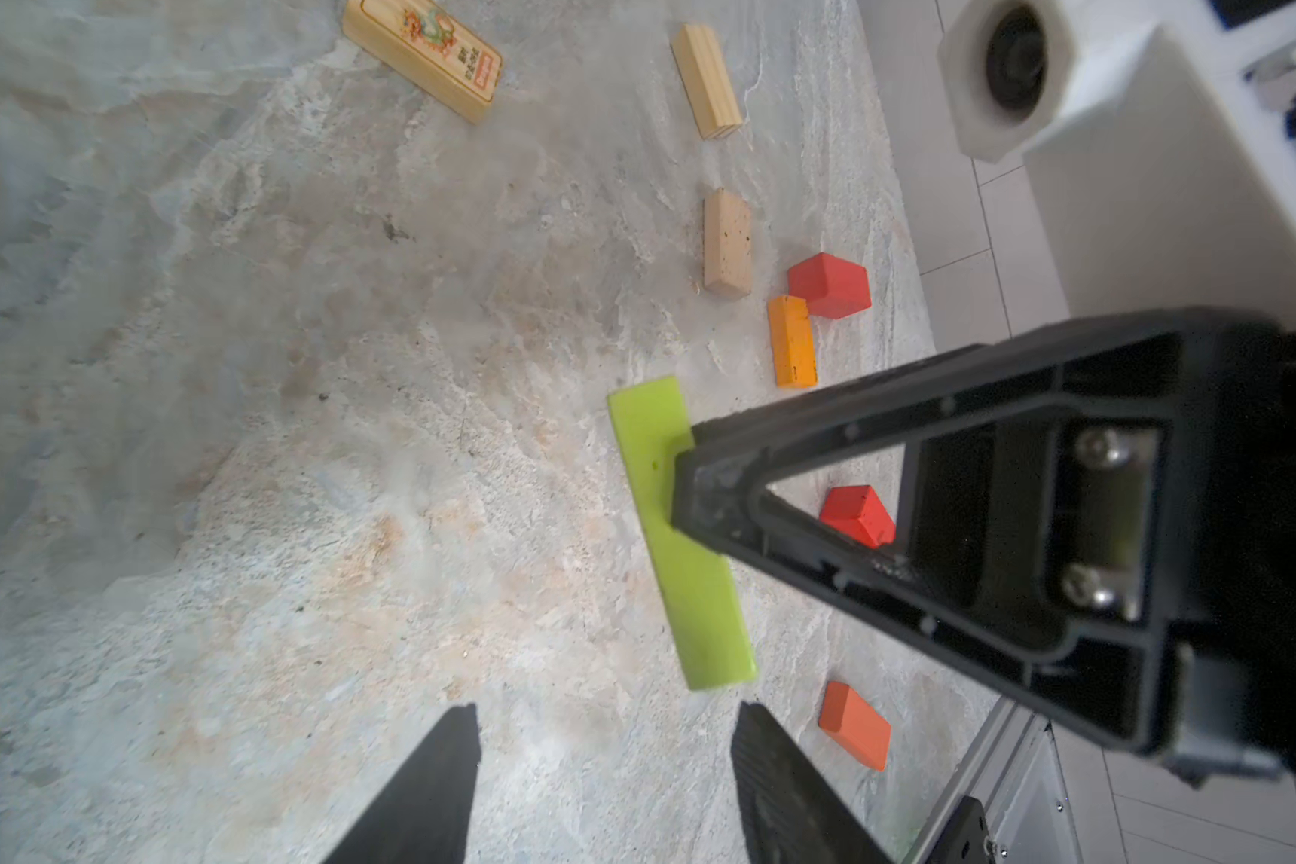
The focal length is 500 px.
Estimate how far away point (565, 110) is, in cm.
27.0
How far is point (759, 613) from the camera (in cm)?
31.0
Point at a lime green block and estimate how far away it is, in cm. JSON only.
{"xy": [649, 413], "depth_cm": 10.1}
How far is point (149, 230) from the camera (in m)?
0.16
